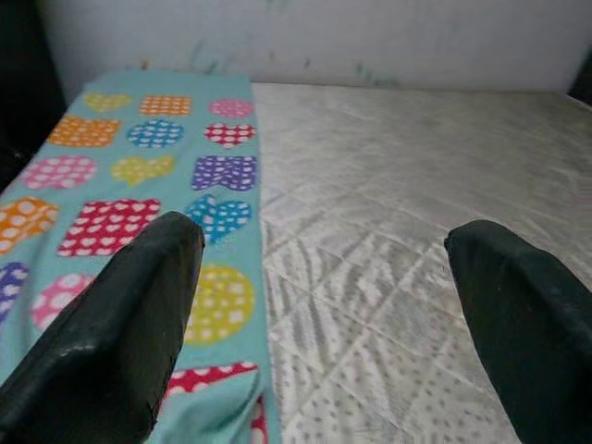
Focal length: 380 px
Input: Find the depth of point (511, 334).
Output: about 7.5cm
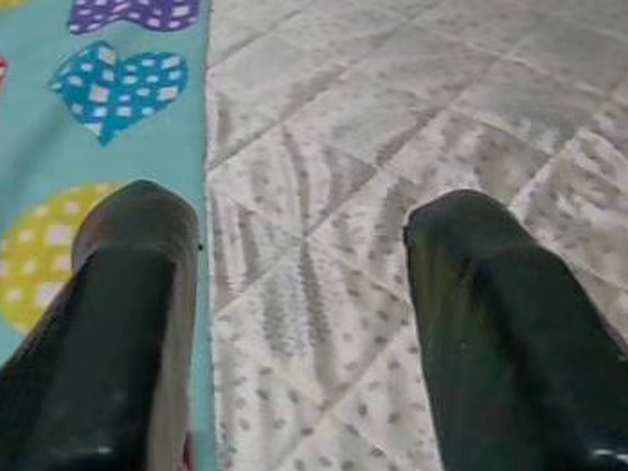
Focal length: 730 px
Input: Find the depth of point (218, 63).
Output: about 65.6cm
